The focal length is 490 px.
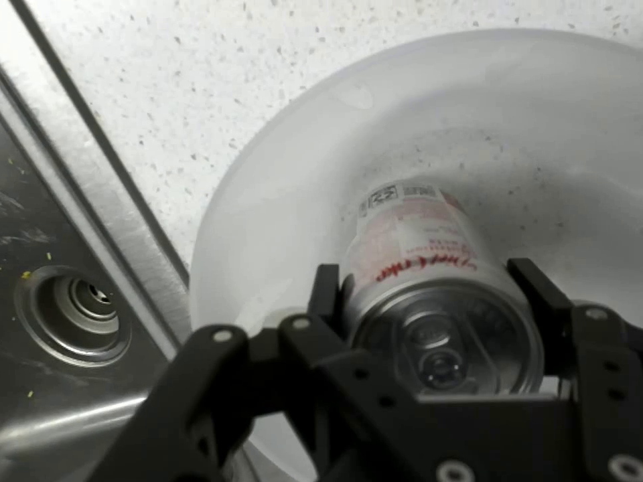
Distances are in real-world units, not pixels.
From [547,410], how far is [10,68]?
26.8 cm

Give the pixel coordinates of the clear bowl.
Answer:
[295, 200]

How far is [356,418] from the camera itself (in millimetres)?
86

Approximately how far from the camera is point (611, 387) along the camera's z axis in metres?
0.09

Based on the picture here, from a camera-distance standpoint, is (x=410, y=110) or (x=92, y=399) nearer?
(x=410, y=110)

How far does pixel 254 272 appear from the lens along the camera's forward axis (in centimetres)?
24.9

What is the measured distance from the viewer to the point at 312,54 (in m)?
0.22

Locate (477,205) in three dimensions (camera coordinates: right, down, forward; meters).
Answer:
(0.077, -0.017, 0.240)

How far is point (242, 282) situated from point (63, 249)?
24.5 cm

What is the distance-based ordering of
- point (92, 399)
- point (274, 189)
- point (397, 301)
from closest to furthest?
point (397, 301) < point (274, 189) < point (92, 399)

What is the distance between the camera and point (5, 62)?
0.24m

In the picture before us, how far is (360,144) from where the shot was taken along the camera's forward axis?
22.6 centimetres

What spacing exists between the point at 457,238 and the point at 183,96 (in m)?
0.15

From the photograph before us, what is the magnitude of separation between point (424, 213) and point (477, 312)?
47mm

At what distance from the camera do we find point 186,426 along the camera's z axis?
0.294ft

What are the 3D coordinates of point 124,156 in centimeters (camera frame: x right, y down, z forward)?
(-10.1, -4.3, 25.6)

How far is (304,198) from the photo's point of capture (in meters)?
0.24

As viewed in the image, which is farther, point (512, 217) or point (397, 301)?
point (512, 217)
